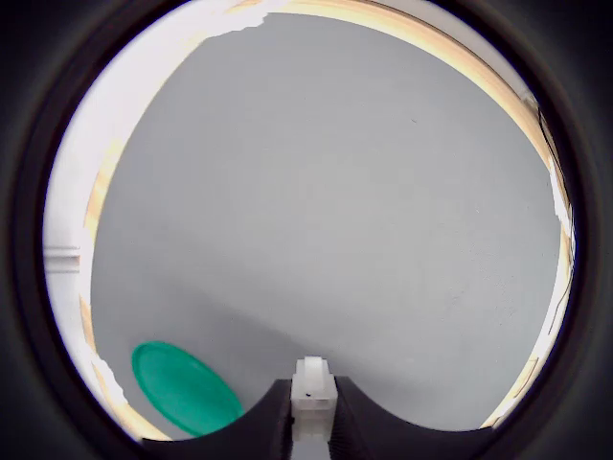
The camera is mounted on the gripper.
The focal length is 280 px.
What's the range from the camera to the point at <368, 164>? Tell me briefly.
I'd estimate 12.0 centimeters.
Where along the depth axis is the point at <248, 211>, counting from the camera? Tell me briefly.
Roughly 12.1 centimeters.
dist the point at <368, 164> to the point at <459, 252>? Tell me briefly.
Just about 6.4 centimeters.
